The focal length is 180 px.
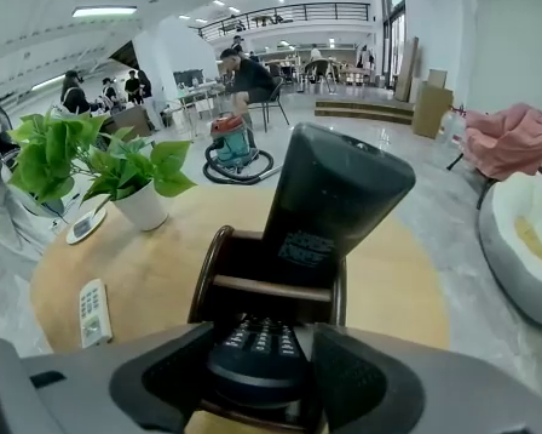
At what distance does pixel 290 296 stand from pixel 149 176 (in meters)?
0.320

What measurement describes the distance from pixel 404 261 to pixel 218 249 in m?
0.265

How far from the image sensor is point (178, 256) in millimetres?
288

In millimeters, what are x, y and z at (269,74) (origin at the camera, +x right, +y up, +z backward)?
(0, 1720, -1935)

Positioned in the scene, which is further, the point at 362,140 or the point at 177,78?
the point at 177,78

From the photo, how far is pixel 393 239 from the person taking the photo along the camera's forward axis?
272 millimetres

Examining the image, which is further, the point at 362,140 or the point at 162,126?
the point at 162,126

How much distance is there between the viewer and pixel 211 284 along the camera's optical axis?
0.119m

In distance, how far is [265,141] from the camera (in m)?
2.044

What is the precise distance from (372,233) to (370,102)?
140.58 inches

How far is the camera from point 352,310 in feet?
0.641

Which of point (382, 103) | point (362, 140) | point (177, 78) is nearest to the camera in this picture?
point (362, 140)

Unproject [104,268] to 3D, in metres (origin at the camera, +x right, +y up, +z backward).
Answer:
(-0.334, -0.098, -0.276)

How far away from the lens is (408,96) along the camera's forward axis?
2675 mm

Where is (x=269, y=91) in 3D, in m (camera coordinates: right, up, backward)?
(-0.005, 1.534, -2.030)

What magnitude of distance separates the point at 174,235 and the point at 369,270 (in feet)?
1.122

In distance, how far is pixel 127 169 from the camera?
243mm

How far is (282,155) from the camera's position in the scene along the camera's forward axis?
1.672 meters

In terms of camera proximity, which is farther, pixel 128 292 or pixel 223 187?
pixel 223 187

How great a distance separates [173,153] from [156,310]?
0.260 meters

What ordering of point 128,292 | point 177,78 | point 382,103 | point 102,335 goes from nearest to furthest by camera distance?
point 102,335 < point 128,292 < point 382,103 < point 177,78

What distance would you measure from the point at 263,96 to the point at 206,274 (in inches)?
96.19

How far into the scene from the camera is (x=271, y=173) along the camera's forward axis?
55.22 inches
